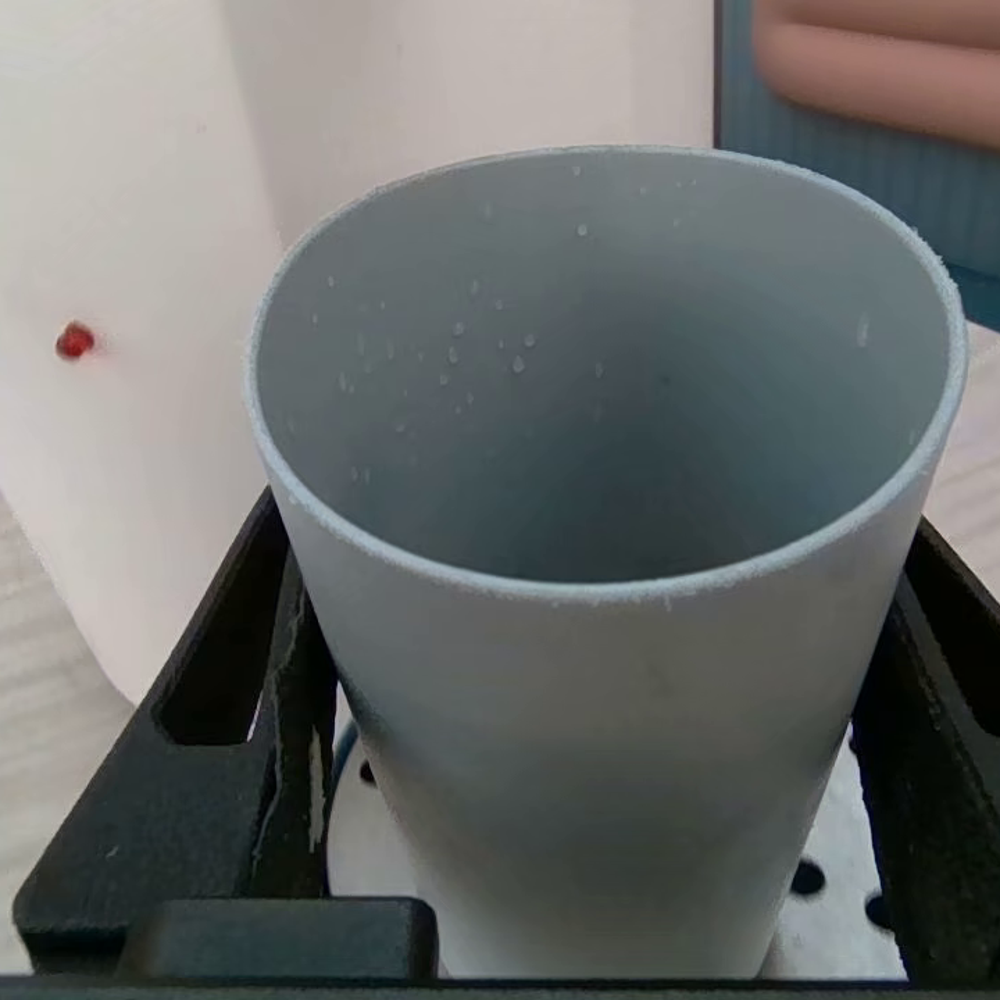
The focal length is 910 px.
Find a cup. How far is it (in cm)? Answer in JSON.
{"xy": [600, 556], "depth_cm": 15.0}
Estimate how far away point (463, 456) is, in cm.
13.2
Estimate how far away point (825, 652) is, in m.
0.08
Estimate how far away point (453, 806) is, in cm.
9.2
